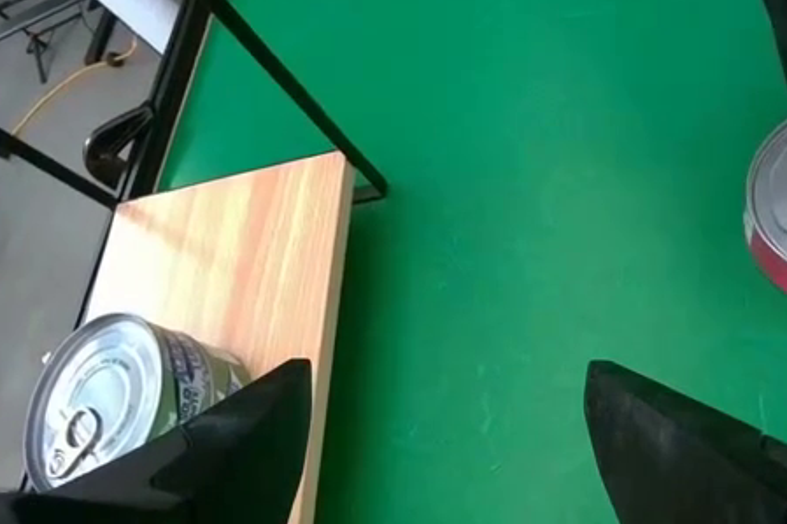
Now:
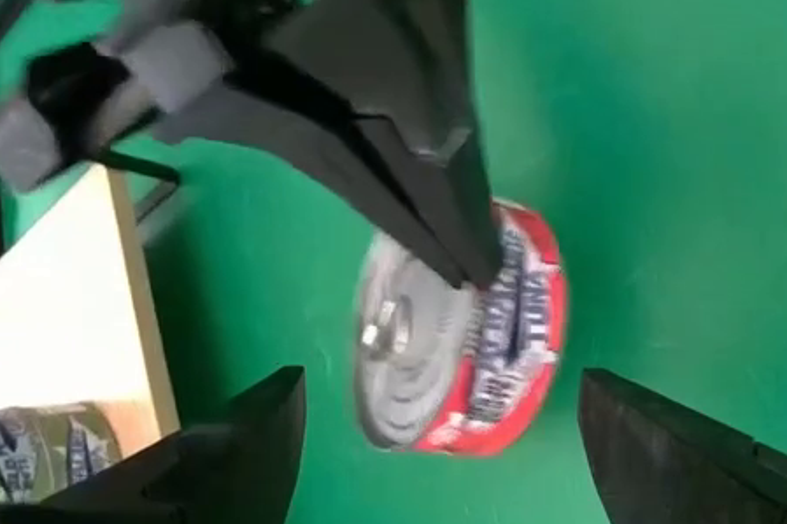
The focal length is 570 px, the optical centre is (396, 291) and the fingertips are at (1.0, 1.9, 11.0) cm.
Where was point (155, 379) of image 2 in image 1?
[322, 366]
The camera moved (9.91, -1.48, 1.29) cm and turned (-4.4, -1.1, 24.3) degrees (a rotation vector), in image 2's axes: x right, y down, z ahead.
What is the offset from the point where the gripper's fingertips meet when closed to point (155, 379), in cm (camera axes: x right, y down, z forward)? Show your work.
In image 1: (322, 366)
Lens distortion: small
Without the rotation = (322, 366) rotated by (4.4, 1.1, -24.3) degrees = (361, 344)
Shift in x = 361 - 155 = 206 px
Pixels from centre = 361 - 396 = -35 px
Depth = (focal length × move right - pixels from centre × move ahead) / shift = (570 × 9.91 - (-35) × 1.29) / 206 = (5648.7 - (-45.15)) / 206 = 5693.85 / 206 = 27.6 cm
Right of the camera = (x - centre x) × depth / focal length = (155 - 396) × 27.6 / 570 = -11.7 cm
Down from the camera = (y - centre y) × depth / focal length = (379 - 291) × 27.6 / 570 = 4.3 cm
Offset = (right, down, depth) - fingertips = (-11.7, 4.3, 27.6) - (1.0, 1.9, 11.0) = (-12.7, 2.4, 16.6) cm
Between the fingers? no
